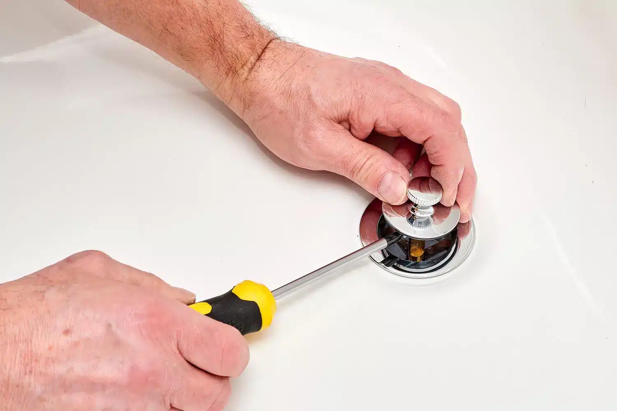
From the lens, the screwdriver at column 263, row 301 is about 547 mm away.
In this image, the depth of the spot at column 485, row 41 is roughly 671 mm.
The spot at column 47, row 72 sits 696 mm from the camera.
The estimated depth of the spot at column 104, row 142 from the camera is 658 mm.
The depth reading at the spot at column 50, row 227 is 609 mm.
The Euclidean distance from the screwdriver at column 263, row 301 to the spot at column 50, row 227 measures 166 mm.
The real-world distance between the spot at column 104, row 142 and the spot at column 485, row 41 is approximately 292 mm.
